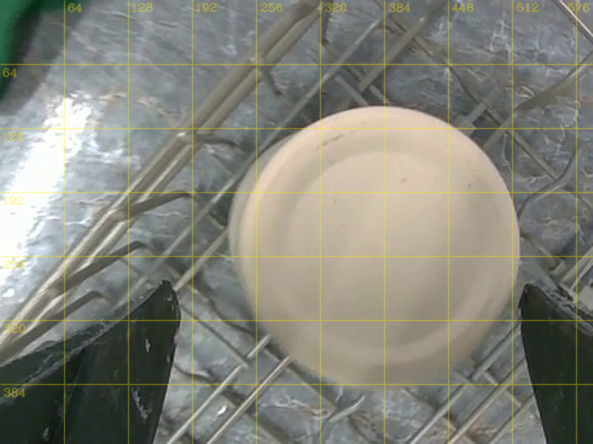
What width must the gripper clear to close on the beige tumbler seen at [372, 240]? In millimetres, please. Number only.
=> 61
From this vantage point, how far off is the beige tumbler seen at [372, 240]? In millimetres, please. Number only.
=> 131
